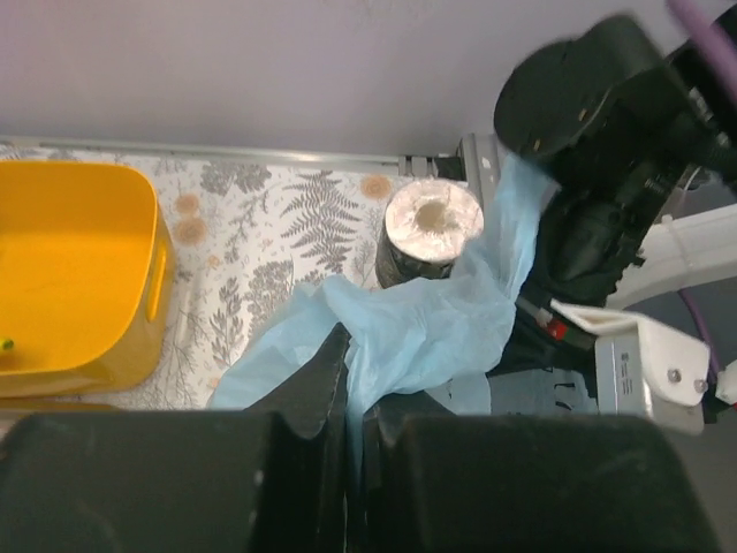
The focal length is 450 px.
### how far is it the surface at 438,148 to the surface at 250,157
10.4 inches

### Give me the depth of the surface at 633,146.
8.0 inches

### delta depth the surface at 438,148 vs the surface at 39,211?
6.5 inches

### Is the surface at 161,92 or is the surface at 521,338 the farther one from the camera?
the surface at 161,92

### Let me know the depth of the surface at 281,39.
20.0 inches

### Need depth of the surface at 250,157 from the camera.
24.4 inches

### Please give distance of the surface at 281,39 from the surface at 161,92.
7.0 inches

